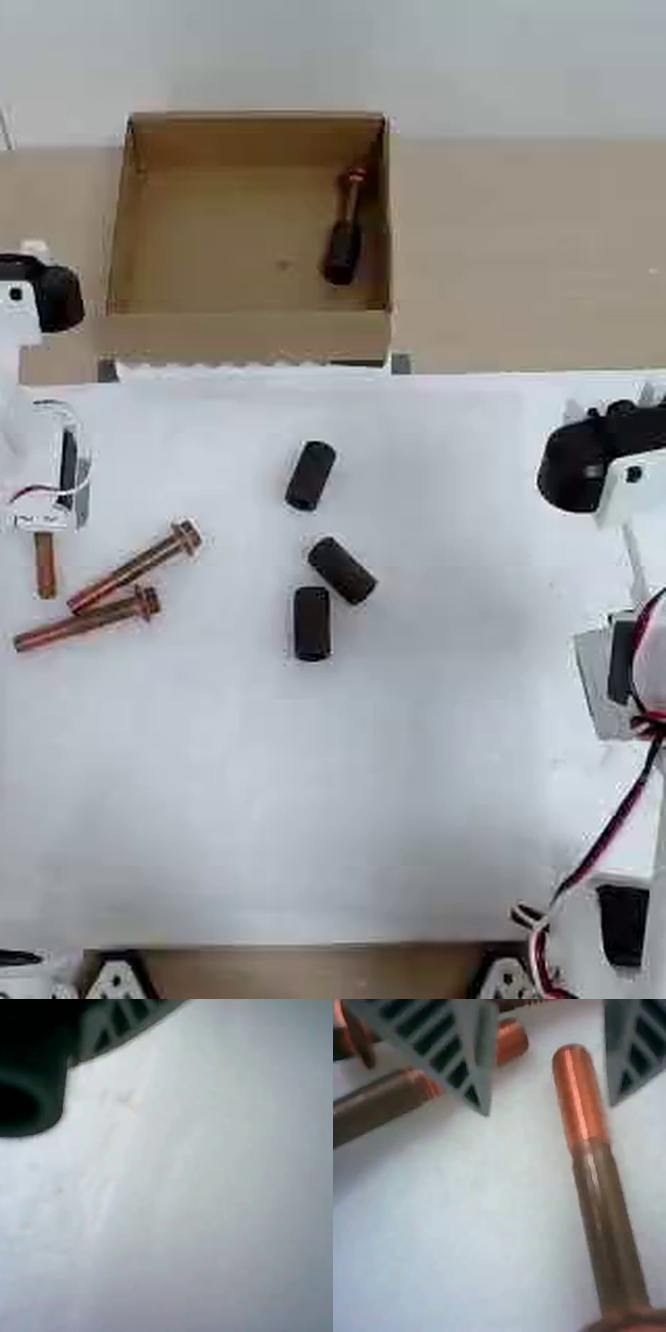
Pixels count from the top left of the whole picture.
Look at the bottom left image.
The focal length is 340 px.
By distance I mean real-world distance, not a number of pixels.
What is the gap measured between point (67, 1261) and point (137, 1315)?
0.205ft

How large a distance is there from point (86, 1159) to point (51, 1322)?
0.119 metres

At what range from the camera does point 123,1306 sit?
0.785 feet

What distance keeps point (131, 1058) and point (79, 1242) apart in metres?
0.126

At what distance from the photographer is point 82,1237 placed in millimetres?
229

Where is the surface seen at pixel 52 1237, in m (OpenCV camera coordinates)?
(-0.077, 0.049, 0.227)

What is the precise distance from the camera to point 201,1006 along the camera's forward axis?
0.687 feet

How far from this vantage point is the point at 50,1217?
8.83 inches

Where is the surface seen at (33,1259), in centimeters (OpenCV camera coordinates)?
(-9.1, 6.4, 22.9)

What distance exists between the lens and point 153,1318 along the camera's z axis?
24.3 centimetres

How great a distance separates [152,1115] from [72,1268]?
0.385 ft

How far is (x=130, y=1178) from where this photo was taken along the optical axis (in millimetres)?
224

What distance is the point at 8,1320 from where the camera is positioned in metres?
0.235

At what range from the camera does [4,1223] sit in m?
0.223

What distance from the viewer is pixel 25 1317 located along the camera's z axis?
9.26 inches

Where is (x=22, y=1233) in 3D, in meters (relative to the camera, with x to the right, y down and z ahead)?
(-0.097, 0.046, 0.225)

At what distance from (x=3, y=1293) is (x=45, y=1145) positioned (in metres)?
0.108

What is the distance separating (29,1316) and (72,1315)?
0.030 meters
